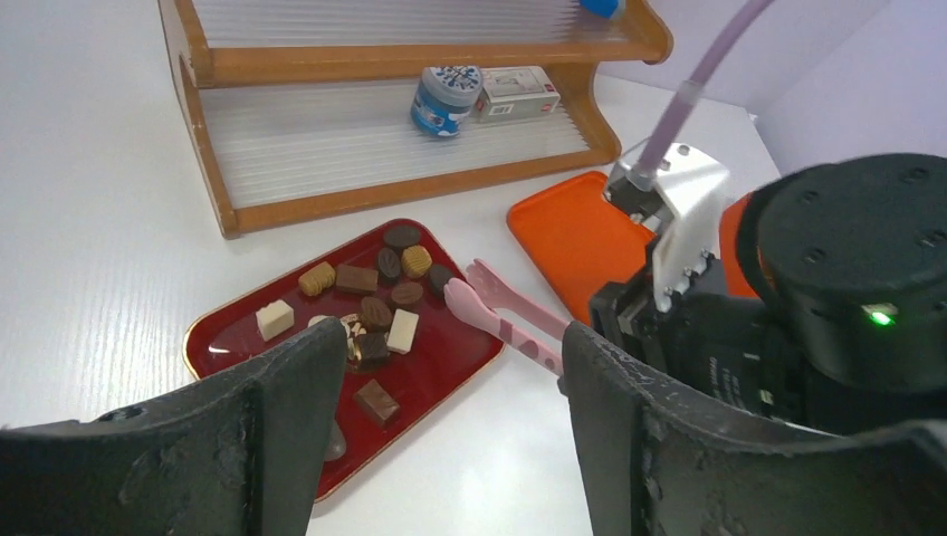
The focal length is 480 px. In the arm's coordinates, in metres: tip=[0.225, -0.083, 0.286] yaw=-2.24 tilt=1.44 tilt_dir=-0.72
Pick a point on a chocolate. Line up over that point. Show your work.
Chocolate: at (376, 402)
Spot straight below the gripper: (332, 465)
Offset right in the image ≈ 0.025 m
Offset up in the image ≈ 0.047 m
Image right, in the arm's axes = (cos(yaw), sin(yaw)) = (cos(-2.24), sin(-2.24)) = (-0.620, -0.784)
Image up, in the arm's axes = (-sin(yaw), cos(yaw)) = (0.784, -0.620)
Move = offset right * image right + offset up * image up = 0.025 * (-0.620, -0.784) + 0.047 * (0.784, -0.620) = (0.021, -0.049) m
Goal = tip + move = (0.225, -0.083) + (0.021, -0.049) = (0.246, -0.132) m
Length of the move = sqrt(0.021^2 + (-0.049)^2) = 0.053 m
Lined up to begin with (within 0.02 m)? 0.053 >= 0.02, so no
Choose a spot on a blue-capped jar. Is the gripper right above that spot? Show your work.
Blue-capped jar: at (448, 86)
Spot straight below the gripper: (332, 465)
Offset right in the image ≈ 0.047 m
Offset up in the image ≈ 0.358 m
Image right, in the arm's axes = (cos(yaw), sin(yaw)) = (cos(-2.24), sin(-2.24)) = (-0.620, -0.784)
Image up, in the arm's axes = (-sin(yaw), cos(yaw)) = (0.784, -0.620)
Move = offset right * image right + offset up * image up = 0.047 * (-0.620, -0.784) + 0.358 * (0.784, -0.620) = (0.252, -0.259) m
Goal = tip + move = (0.225, -0.083) + (0.252, -0.259) = (0.477, -0.342) m
Length of the move = sqrt(0.252^2 + (-0.259)^2) = 0.361 m
Lined up (within 0.02 m)? 0.361 >= 0.02, so no
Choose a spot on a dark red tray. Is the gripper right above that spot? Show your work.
Dark red tray: at (426, 373)
Spot straight below the gripper: (332, 465)
Offset right in the image ≈ 0.068 m
Offset up in the image ≈ 0.082 m
Image right, in the arm's axes = (cos(yaw), sin(yaw)) = (cos(-2.24), sin(-2.24)) = (-0.620, -0.784)
Image up, in the arm's axes = (-sin(yaw), cos(yaw)) = (0.784, -0.620)
Move = offset right * image right + offset up * image up = 0.068 * (-0.620, -0.784) + 0.082 * (0.784, -0.620) = (0.022, -0.104) m
Goal = tip + move = (0.225, -0.083) + (0.022, -0.104) = (0.247, -0.187) m
Length of the move = sqrt(0.022^2 + (-0.104)^2) = 0.106 m
Lined up (within 0.02 m)? 0.106 >= 0.02, so no
